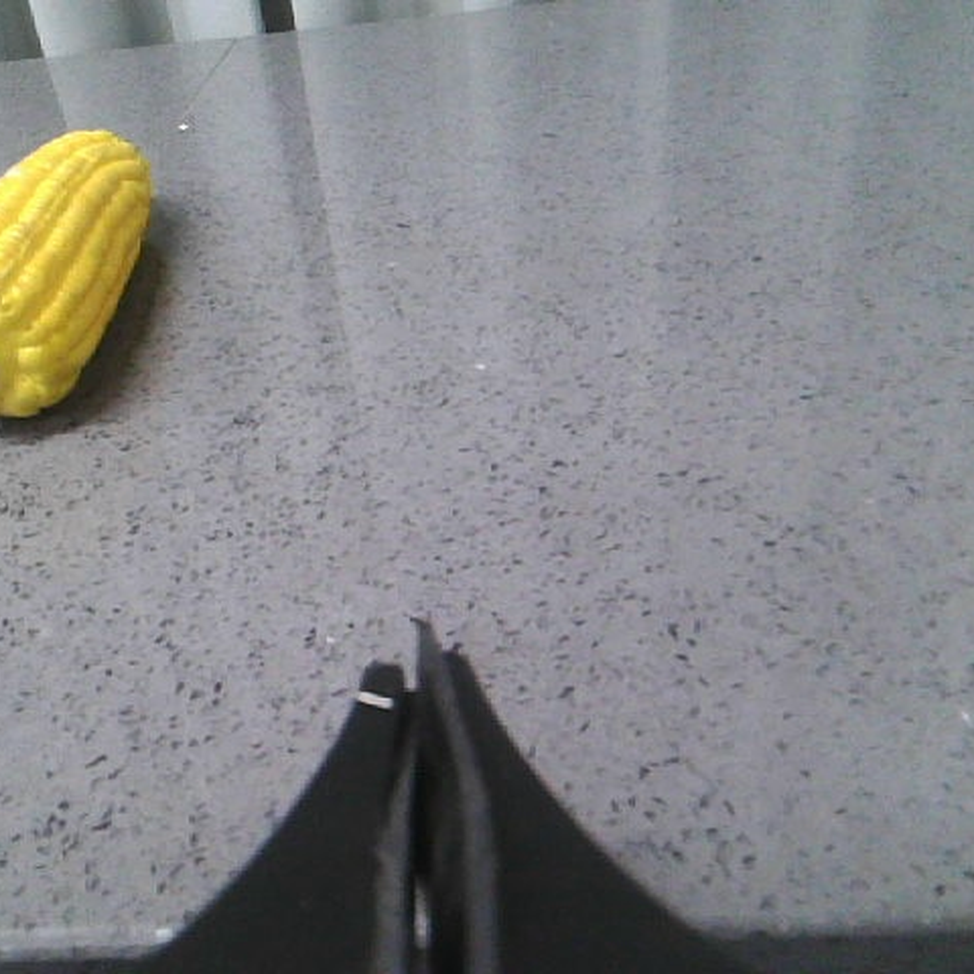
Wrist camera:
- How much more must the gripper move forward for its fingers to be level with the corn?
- Roughly 0.152 m
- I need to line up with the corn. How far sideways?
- 0.105 m to the left
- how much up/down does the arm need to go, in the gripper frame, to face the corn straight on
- 0.019 m up
